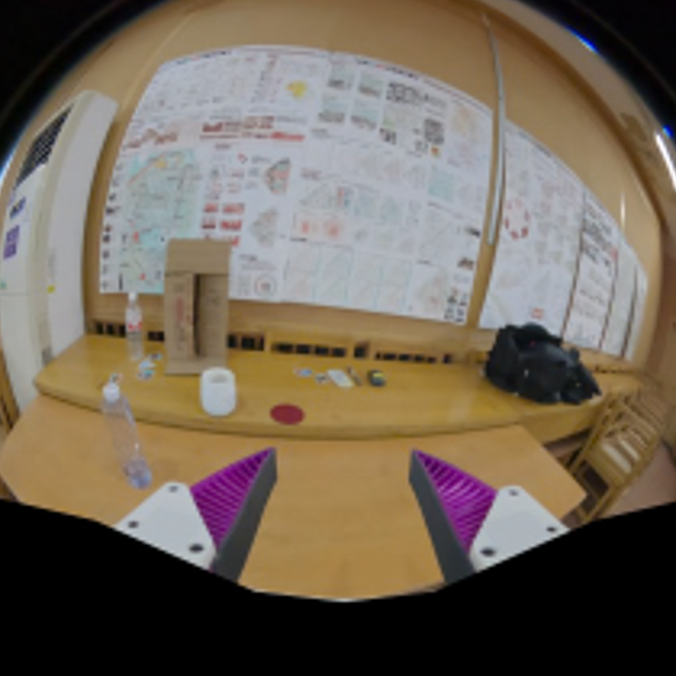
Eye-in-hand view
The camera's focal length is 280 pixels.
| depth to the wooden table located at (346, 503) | 20.3 inches |
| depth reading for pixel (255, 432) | 26.2 inches |
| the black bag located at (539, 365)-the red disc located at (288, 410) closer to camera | The red disc |
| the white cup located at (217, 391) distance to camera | 24.0 inches |
